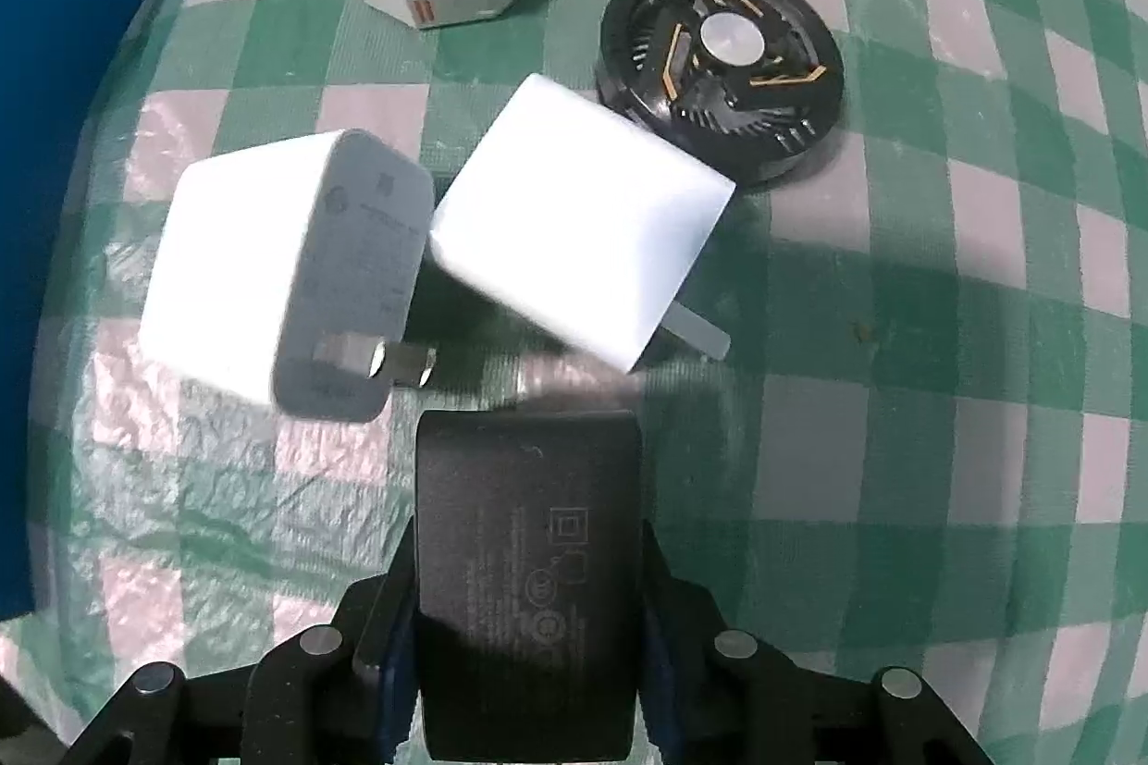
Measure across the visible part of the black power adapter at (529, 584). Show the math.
Actual size ≈ 3.8 cm
Endpoints: (413, 588), (640, 582)
Size in the image = √((640 − 413)² + (588 − 582)²) = 227 px
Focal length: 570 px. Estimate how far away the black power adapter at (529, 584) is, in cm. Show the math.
Distance = focal length × actual size / size in the image = 570 × 3.8 / 227 = 9.5 cm
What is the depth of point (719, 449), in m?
0.129
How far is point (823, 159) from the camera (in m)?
0.127
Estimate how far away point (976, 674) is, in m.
0.112
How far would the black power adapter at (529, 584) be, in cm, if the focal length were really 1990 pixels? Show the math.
Distance = focal length × actual size / size in the image = 1990 × 3.8 / 227 = 33.3 cm
